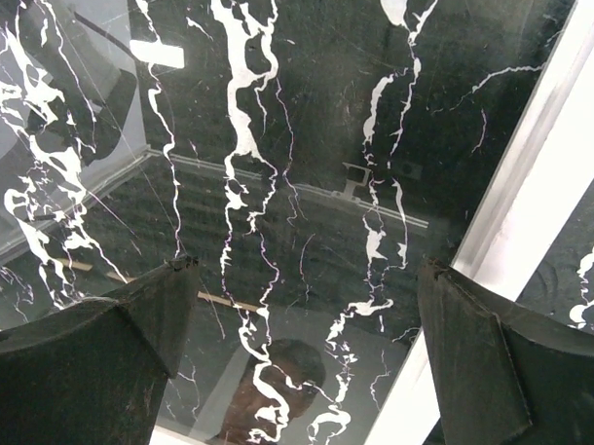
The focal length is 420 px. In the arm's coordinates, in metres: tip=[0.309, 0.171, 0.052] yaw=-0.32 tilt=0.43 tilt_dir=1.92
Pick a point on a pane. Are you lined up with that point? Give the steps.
Pane: at (255, 124)
Going straight down, the gripper lands at: (332, 212)
Error right in the picture ≈ -0.031 m
Error up in the picture ≈ 0.037 m
Picture right, in the arm's axes = (cos(yaw), sin(yaw)) = (cos(-0.32), sin(-0.32)) = (0.949, -0.315)
Picture up, in the arm's axes = (-sin(yaw), cos(yaw)) = (0.315, 0.949)
Move = error right × picture right + error up × picture up = -0.031 × (0.949, -0.315) + 0.037 × (0.315, 0.949) = (-0.018, 0.045) m
Target = tip + move = (0.309, 0.171) + (-0.018, 0.045) = (0.291, 0.216) m
Length of the move = √((-0.018)² + 0.045²) = 0.048 m
Lined up (within 0.02 m)? 0.048 ≥ 0.02, so no
